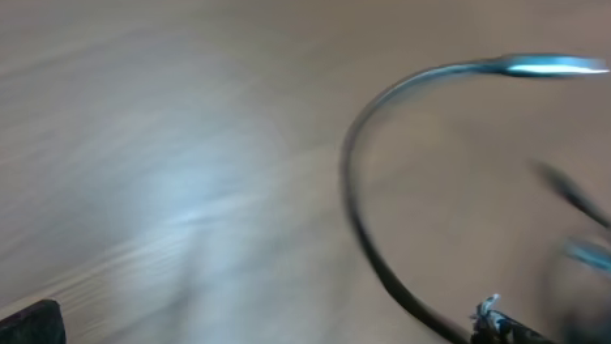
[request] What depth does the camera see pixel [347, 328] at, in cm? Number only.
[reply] 49
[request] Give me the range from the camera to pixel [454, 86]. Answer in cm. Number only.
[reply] 62
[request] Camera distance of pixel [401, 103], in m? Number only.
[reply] 0.58
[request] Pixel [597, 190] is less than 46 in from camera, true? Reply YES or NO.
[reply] YES.
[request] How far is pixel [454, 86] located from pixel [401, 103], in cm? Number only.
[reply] 10
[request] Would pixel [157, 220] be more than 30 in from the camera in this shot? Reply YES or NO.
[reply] NO.
